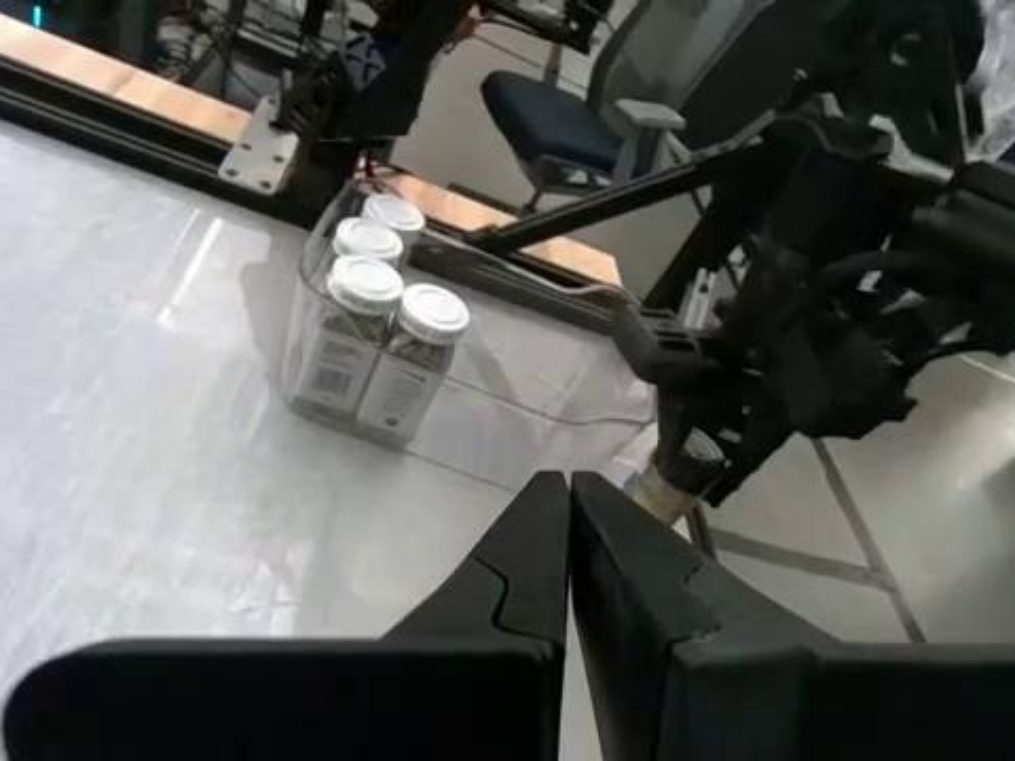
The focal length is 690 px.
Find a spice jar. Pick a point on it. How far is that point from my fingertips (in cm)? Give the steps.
Where the fingertips would meet: at (573, 506), depth: about 11.0 cm
Spice jar: at (432, 313), depth: about 43.0 cm
Forward = object depth - fingertip depth = 43.0 - 11.0 = 32.0 cm
Right of the fingertips: about -5.9 cm
Down from the fingertips: about -6.5 cm
Distance = sqrt(forward^2 + right^2 + down^2) = sqrt(32.0^2 + (-5.9)^2 + (-6.5)^2) = 33.2 cm
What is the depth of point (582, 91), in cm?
276.5
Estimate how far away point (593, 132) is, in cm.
223.9
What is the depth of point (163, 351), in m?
0.459
